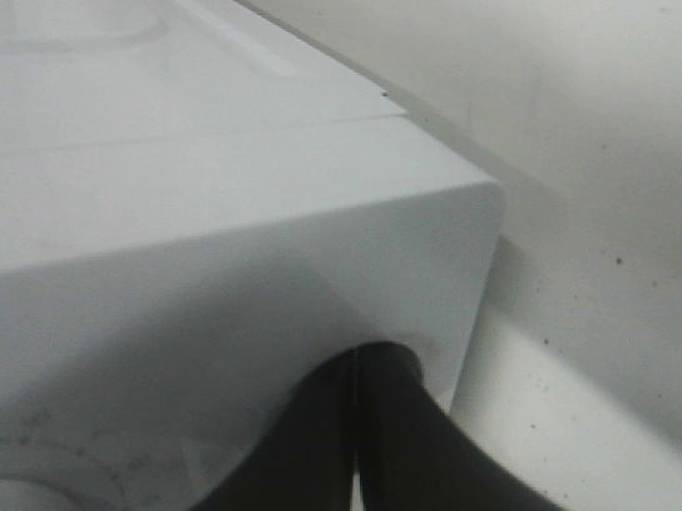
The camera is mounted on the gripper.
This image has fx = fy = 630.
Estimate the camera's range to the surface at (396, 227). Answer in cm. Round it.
~10 centimeters
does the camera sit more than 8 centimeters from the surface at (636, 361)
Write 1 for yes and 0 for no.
1
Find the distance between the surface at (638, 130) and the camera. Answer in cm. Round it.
~11 centimeters
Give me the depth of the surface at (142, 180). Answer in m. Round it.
~0.09 meters
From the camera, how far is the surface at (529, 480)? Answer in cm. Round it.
~14 centimeters
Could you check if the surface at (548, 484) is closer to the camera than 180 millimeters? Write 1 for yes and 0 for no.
1
